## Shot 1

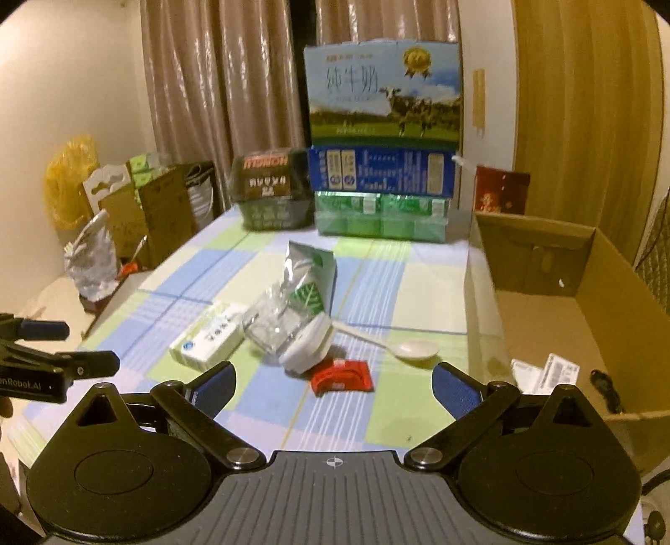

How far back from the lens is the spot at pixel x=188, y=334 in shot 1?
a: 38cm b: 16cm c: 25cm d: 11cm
a
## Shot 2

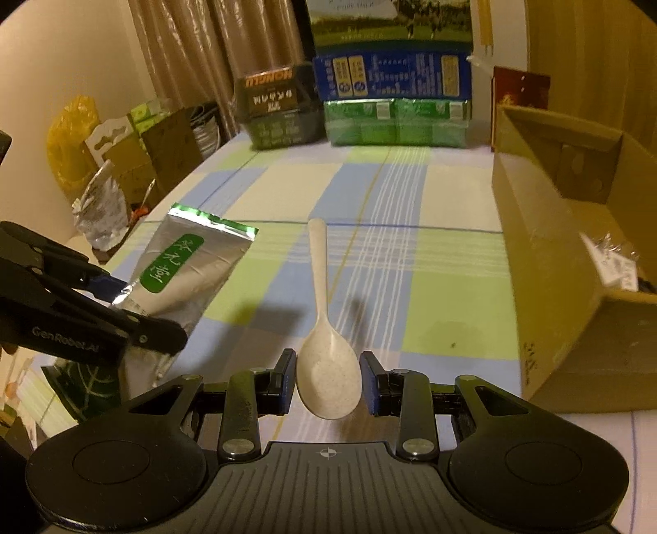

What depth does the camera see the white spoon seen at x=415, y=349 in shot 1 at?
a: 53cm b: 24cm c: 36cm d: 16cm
c
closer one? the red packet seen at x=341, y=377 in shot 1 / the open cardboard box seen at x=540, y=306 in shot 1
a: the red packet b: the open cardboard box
a
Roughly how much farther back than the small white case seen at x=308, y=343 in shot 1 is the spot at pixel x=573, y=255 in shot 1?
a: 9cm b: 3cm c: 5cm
c
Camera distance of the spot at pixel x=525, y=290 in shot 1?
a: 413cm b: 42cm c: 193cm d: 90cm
b
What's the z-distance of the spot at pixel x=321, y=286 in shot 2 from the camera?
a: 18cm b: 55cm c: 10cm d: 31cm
a
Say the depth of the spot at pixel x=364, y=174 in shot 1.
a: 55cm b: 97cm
a
